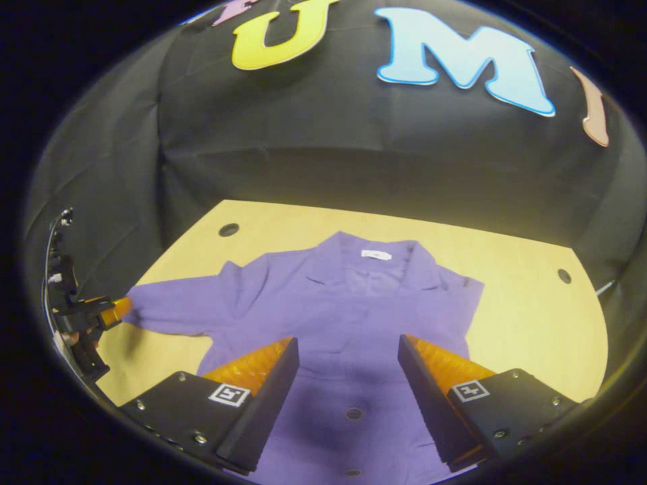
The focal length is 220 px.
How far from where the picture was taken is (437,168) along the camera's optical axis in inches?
15.82

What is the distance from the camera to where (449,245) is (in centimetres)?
43.1

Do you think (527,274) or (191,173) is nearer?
(527,274)

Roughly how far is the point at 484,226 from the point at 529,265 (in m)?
0.17

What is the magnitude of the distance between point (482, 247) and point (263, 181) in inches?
23.97

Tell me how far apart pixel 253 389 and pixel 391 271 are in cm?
33.9

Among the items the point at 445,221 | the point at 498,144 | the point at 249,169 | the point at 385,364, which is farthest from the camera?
the point at 249,169

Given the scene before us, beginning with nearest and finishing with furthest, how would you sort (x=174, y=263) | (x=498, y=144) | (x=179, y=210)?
(x=498, y=144) → (x=174, y=263) → (x=179, y=210)

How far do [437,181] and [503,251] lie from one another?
0.26m

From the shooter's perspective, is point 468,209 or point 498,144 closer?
point 498,144

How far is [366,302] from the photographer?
322 mm

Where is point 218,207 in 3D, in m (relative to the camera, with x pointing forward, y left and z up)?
(0.632, 0.342, 0.127)

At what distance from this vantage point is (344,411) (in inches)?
7.09

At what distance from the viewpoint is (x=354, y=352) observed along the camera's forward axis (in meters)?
0.25

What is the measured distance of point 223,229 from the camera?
0.53 m

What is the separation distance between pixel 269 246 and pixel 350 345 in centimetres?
29.6

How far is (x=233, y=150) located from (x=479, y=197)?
66.3 cm

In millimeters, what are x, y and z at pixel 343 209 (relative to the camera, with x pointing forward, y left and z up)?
(572, -52, 100)

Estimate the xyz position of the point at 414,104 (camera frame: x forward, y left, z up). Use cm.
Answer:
(31.9, -16.9, 31.6)

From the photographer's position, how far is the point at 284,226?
1.712ft

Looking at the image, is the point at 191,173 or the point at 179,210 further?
the point at 179,210

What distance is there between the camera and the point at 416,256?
1.227 feet

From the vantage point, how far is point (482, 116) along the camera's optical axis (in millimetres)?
271
